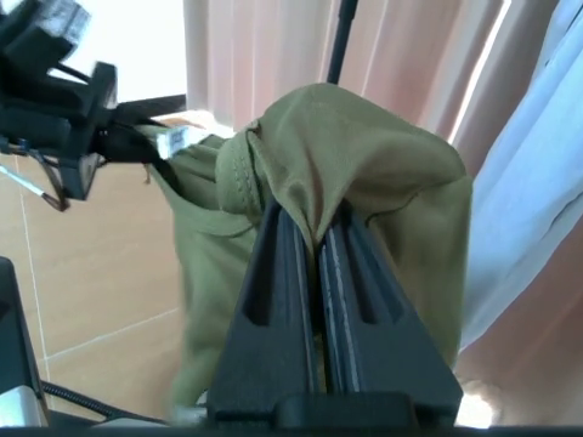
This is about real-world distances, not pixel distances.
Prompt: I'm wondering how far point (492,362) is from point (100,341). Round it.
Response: I get 91 cm.

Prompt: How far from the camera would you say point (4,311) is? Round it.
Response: I'd estimate 46 cm.

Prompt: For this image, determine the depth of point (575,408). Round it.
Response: That's 59 cm.

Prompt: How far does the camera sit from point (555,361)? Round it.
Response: 59 cm, roughly.

